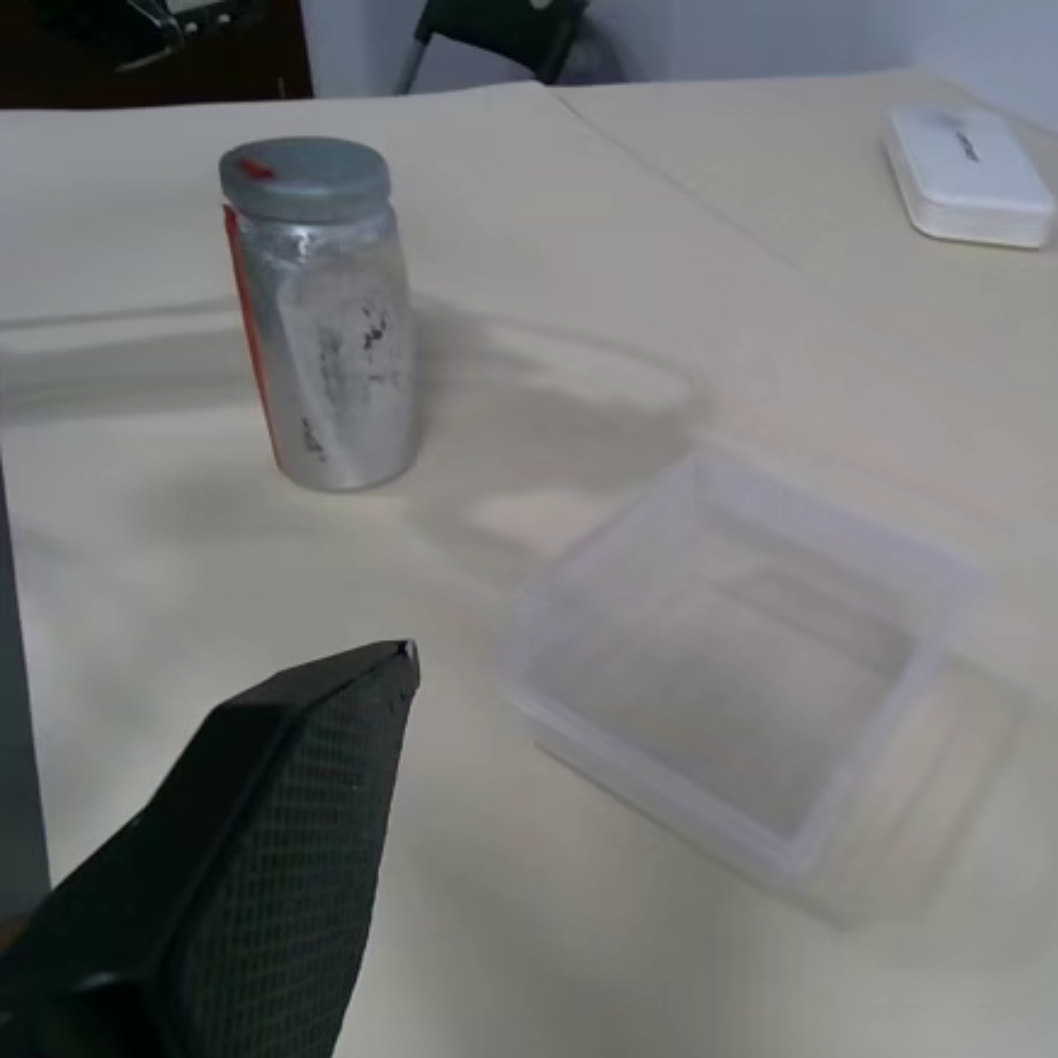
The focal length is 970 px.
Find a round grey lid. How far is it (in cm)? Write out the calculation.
Location: (297, 180)
Edge pixels: (222, 180), (389, 180)
Size in the image = 389 - 222 = 167 px
True size ≈ 4.9 cm
Distance = focal length · true size / size in the image = 970 · 4.9 / 167 = 28.5 cm
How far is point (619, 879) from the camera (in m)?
0.238
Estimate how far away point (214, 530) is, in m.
0.329
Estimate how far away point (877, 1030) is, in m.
0.214
